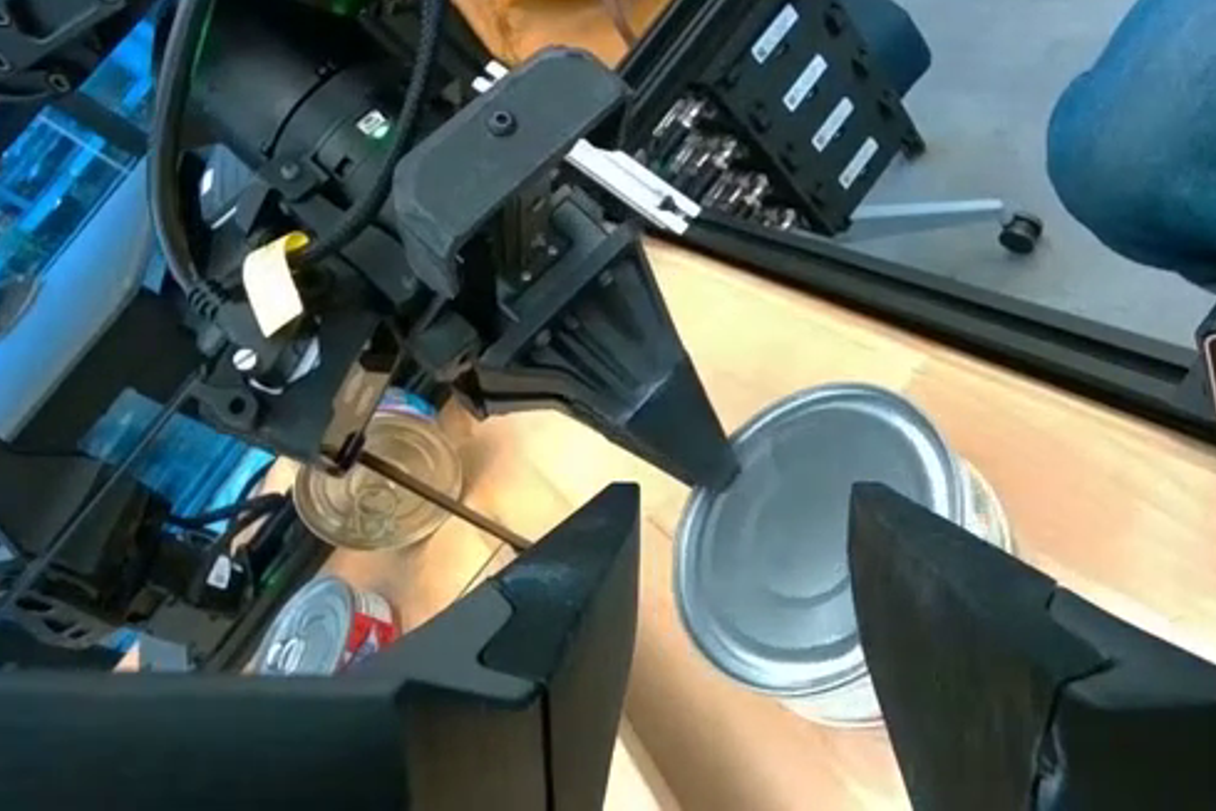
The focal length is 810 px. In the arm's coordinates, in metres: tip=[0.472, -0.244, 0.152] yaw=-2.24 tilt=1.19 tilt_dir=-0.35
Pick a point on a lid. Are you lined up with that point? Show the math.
Lid: at (840, 437)
Going straight down, the gripper lands at: (1114, 783)
Offset right in the picture ≈ -0.025 m
Offset up in the picture ≈ 0.077 m
Picture right, in the arm's axes = (cos(yaw), sin(yaw)) = (cos(-2.24), sin(-2.24)) = (-0.620, -0.784)
Picture up, in the arm's axes = (-sin(yaw), cos(yaw)) = (0.784, -0.620)
Move = offset right × picture right + offset up × picture up = -0.025 × (-0.620, -0.784) + 0.077 × (0.784, -0.620) = (0.076, -0.028) m
Target = tip + move = (0.472, -0.244) + (0.076, -0.028) = (0.548, -0.272) m
Length of the move = √(0.076² + (-0.028)²) = 0.081 m
Lined up (within 0.02 m)? 0.081 ≥ 0.02, so no
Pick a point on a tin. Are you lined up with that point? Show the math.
Tin: at (333, 626)
Going straight down, the gripper lands at: (1114, 783)
Offset right in the picture ≈ -0.330 m
Offset up in the picture ≈ 0.118 m
Picture right, in the arm's axes = (cos(yaw), sin(yaw)) = (cos(-2.24), sin(-2.24)) = (-0.620, -0.784)
Picture up, in the arm's axes = (-sin(yaw), cos(yaw)) = (0.784, -0.620)
Move = offset right × picture right + offset up × picture up = -0.330 × (-0.620, -0.784) + 0.118 × (0.784, -0.620) = (0.297, 0.186) m
Target = tip + move = (0.472, -0.244) + (0.297, 0.186) = (0.769, -0.058) m
Length of the move = √(0.297² + 0.186²) = 0.350 m
Lined up (within 0.02 m)? 0.350 ≥ 0.02, so no
